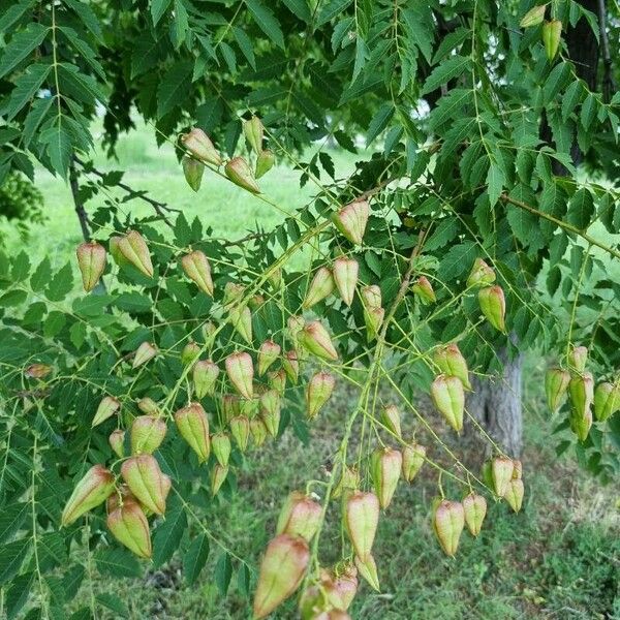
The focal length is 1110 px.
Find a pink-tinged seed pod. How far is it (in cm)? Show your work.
Location: (362, 521)
Endpoints: (362, 492), (362, 560)
Size in the image = 560 - 492 = 68 px
True size ~ 4.7 cm
Depth = focal length * true size / size in the image = 1110 * 4.7 / 68 = 76.7 cm
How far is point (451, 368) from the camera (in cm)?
93.9
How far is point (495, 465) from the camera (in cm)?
96.2
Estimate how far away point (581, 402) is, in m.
0.992
